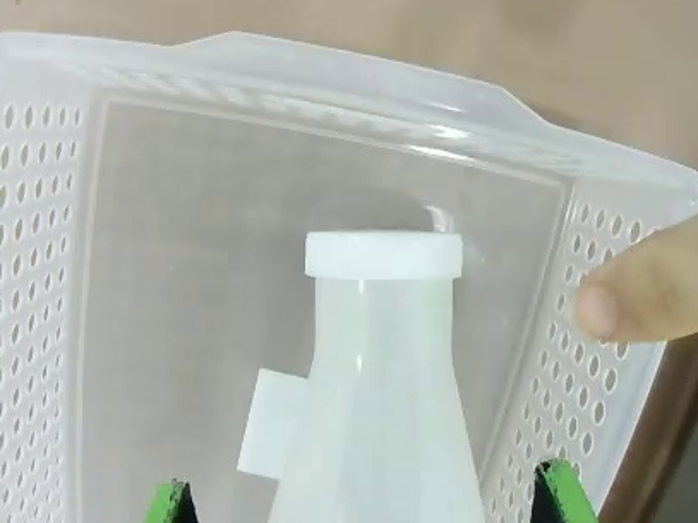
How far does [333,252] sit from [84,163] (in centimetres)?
10.5

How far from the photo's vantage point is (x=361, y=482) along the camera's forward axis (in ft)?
0.573

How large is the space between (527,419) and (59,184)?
0.661 ft

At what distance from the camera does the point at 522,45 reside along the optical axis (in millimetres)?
221

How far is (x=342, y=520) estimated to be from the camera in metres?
0.172

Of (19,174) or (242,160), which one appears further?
(242,160)

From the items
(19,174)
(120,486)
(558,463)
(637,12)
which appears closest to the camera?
(558,463)

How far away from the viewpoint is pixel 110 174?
0.727ft

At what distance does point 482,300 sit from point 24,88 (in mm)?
180

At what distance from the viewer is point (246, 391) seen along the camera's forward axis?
0.244m

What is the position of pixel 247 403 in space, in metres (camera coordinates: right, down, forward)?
(-0.041, 0.057, 0.245)

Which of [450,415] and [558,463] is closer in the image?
[558,463]

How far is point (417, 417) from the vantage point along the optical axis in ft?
0.603

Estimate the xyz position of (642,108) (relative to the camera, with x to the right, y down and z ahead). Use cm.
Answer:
(11.8, -6.3, 22.9)

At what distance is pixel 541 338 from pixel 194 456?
0.499 ft

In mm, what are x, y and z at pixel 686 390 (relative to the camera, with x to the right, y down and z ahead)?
(157, 57, 255)

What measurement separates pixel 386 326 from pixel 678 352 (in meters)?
0.154

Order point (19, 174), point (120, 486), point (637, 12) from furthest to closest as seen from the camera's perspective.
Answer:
1. point (120, 486)
2. point (637, 12)
3. point (19, 174)

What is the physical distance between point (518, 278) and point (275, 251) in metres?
0.095

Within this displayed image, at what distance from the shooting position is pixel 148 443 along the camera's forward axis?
246 mm

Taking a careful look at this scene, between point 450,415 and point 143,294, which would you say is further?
point 143,294

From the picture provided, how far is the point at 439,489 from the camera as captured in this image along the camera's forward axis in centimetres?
17.8

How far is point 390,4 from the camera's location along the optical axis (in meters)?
0.216
